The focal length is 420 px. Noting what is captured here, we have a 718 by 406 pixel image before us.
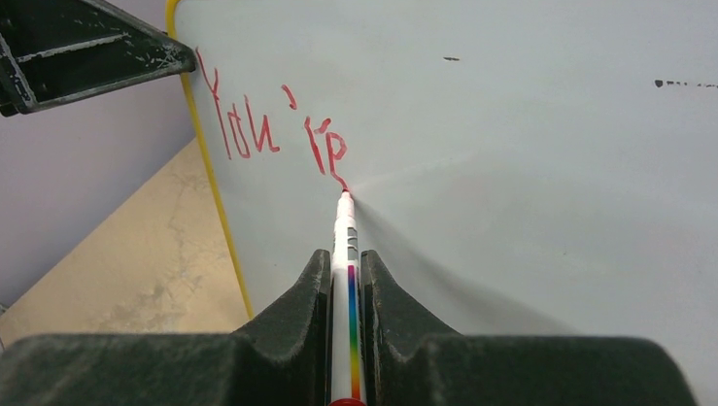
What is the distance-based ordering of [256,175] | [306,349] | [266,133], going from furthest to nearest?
[256,175]
[266,133]
[306,349]

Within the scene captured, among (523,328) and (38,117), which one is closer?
(523,328)

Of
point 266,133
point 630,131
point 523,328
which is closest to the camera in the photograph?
point 630,131

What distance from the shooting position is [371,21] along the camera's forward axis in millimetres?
166

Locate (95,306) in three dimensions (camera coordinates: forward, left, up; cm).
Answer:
(47.6, 30.5, -12.0)

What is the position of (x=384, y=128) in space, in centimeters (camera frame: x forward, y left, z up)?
(18.3, -1.1, 3.2)

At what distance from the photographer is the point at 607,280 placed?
153mm

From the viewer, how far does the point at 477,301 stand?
196 millimetres

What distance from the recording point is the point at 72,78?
217 mm

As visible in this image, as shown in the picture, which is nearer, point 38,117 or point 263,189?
point 263,189

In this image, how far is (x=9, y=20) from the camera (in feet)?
0.646

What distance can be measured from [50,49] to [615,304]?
27.9 centimetres

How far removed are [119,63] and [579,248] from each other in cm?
23.8

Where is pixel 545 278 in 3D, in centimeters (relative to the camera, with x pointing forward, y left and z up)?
(16.9, -7.5, -3.0)

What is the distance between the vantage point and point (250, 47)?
211 millimetres

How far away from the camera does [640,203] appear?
0.443 ft

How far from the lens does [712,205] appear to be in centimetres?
12.4

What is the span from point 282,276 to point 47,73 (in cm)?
17.4

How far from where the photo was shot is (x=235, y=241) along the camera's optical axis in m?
0.304

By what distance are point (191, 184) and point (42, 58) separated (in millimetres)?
363

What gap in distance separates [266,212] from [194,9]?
0.393ft

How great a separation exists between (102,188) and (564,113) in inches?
24.28

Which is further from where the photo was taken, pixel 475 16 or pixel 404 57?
pixel 404 57
